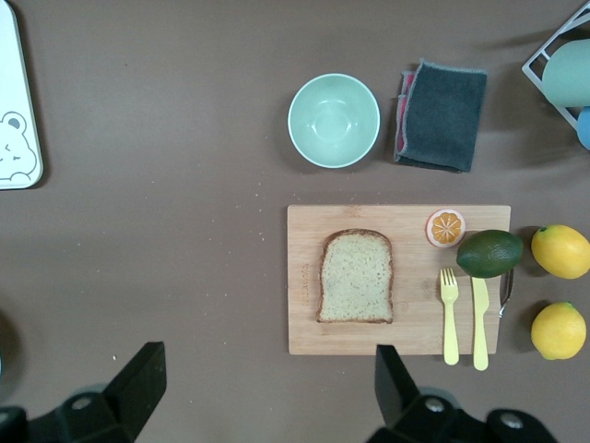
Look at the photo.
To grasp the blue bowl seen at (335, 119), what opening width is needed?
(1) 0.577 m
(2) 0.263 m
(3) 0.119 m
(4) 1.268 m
(3) 0.119 m
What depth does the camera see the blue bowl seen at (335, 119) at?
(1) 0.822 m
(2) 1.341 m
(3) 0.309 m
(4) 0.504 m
(4) 0.504 m
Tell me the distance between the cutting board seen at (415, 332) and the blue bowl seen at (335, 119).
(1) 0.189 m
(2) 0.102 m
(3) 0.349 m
(3) 0.349 m
